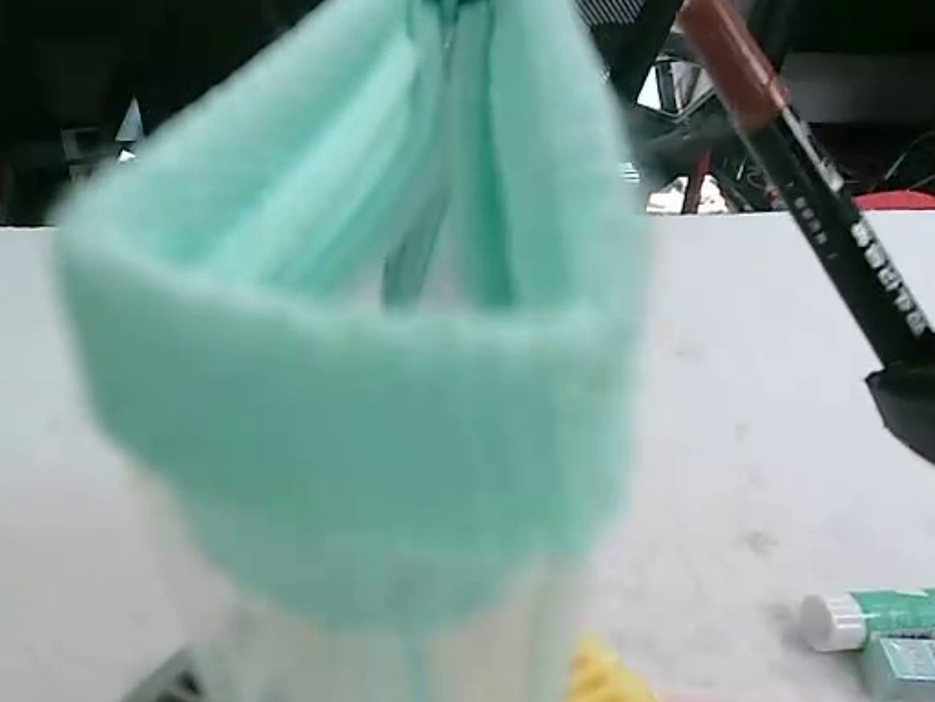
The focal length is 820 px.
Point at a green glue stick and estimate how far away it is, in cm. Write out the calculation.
Location: (837, 624)
Endpoints: (892, 591), (896, 634)
Size in the image = √((896 − 892)² + (634 − 591)²) = 43 px
Actual size ≈ 1.5 cm
Depth = focal length × actual size / size in the image = 820 × 1.5 / 43 = 28.6 cm
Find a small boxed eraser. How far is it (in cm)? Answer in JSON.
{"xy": [930, 671], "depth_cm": 27.2}
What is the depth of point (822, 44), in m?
2.149
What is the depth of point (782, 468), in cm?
36.4
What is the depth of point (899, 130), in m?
2.315
